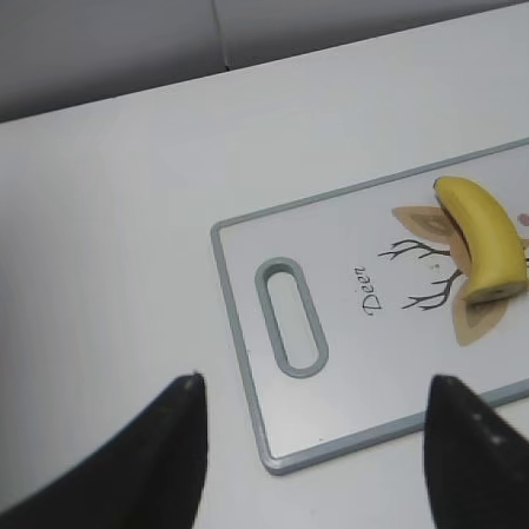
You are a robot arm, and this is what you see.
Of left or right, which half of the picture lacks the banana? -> left
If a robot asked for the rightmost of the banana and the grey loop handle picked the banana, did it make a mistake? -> no
